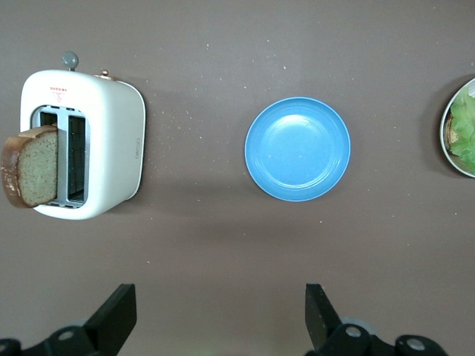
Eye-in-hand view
Query: What's the approach distance from the fingertips to the slice located at (30, 152)?
Result: approx. 21.4 cm
Query: whats the distance to the blue plate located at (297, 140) from the gripper fingers
Result: approx. 43.3 cm
Query: How far into the scene is the toaster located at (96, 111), counting from the camera?
Result: approx. 40.7 cm
Query: The slice located at (30, 152) on the left side of the tool?
Result: yes
